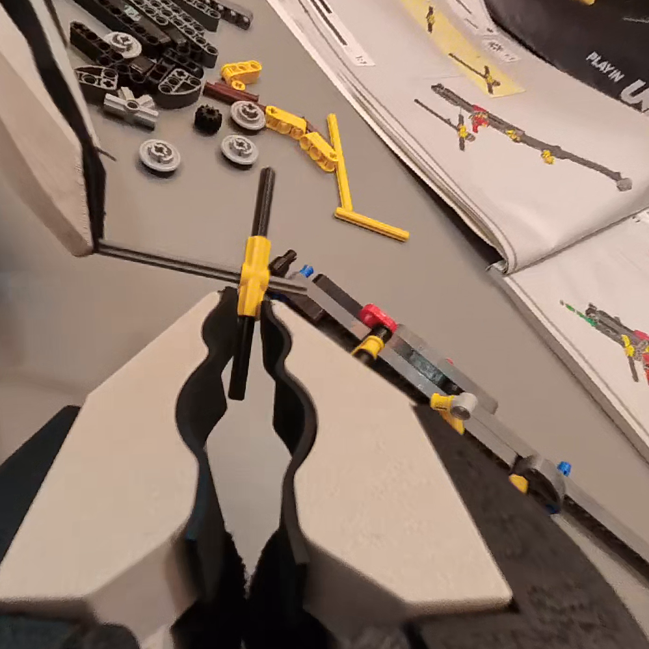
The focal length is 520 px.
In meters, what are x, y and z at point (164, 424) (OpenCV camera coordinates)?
(-0.028, 0.018, 0.087)

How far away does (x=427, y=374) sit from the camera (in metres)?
0.230

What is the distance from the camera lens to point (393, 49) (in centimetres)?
37.7

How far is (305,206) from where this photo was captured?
25.9 cm

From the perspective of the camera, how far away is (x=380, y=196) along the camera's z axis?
28.7 centimetres

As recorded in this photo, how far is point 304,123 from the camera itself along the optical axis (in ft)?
0.921

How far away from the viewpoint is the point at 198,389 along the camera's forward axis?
9.8 centimetres

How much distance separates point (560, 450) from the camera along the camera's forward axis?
0.243 metres

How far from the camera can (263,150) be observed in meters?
0.267

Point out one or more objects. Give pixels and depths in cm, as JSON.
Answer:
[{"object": "black axle", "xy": [261, 202], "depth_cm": 15.8}, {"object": "yellow connector", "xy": [253, 269], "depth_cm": 14.8}, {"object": "grey axle", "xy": [171, 263], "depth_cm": 14.8}, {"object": "open instruction booklet", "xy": [508, 116], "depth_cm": 37.5}]
